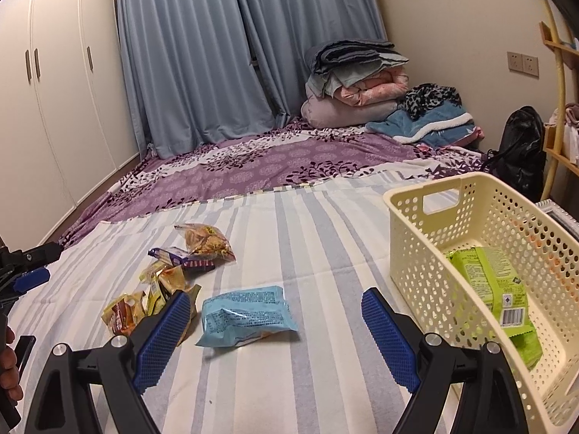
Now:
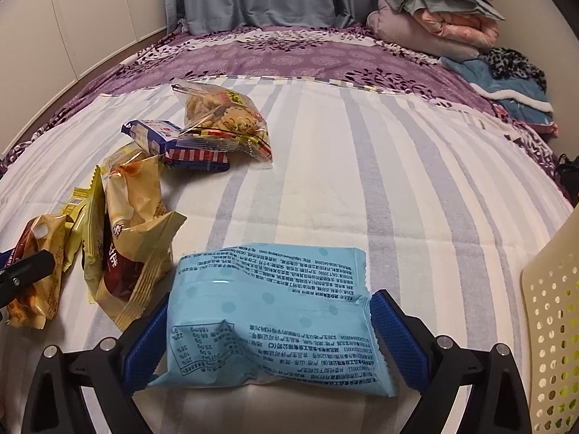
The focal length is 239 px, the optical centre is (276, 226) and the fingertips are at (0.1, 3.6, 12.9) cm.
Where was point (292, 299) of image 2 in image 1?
[244, 304]
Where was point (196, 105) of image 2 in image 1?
[191, 236]
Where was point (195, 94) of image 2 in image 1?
[188, 230]
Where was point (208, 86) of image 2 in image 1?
[195, 225]
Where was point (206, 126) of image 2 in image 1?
[200, 248]
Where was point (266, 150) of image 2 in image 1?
[231, 255]
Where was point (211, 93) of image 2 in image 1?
[197, 230]
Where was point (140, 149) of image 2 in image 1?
[165, 263]
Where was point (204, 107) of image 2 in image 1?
[195, 238]
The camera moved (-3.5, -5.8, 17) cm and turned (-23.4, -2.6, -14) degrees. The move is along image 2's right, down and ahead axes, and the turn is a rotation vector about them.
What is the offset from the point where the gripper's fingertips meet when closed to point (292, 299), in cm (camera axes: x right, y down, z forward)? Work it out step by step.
Match in image 1: (244, 304)
Lens distortion: small
Without the rotation = (244, 304) rotated by (23.4, 2.6, 14) degrees = (251, 196)
Parallax in y = 196 - 299 = -103 px
Pixels from centre = 196 - 226 = -30 px
Depth = (focal length × move down - pixels from centre × move ahead) / parallax = (239 × (-5.8) - (-30) × 17) / (-103) = (-1386.2 - (-510)) / (-103) = -876.2 / (-103) = 8.5 cm
Right of the camera = (x - centre x) × depth / focal length = (292 - 276) × 8.5 / 239 = 0.6 cm
Down from the camera = (y - centre y) × depth / focal length = (299 - 226) × 8.5 / 239 = 2.6 cm
From the fingertips = (right, down, depth) - fingertips = (0.6, 2.6, 8.5) - (0.1, 3.6, 12.9) = (0.5, -1.0, -4.4) cm
Between the fingers? no
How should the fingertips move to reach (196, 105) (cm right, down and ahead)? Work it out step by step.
Match in image 1: (191, 236)
Lens distortion: too large to triangulate
Depth by eye ≈ 17.7 cm
Right of the camera ≈ -6.8 cm
Down from the camera ≈ -10.4 cm
From the fingertips = (right, down, depth) - fingertips = (-6.8, -10.4, 17.7) - (0.1, 3.6, 12.9) = (-6.9, -14.0, 4.8) cm
Between the fingers? no
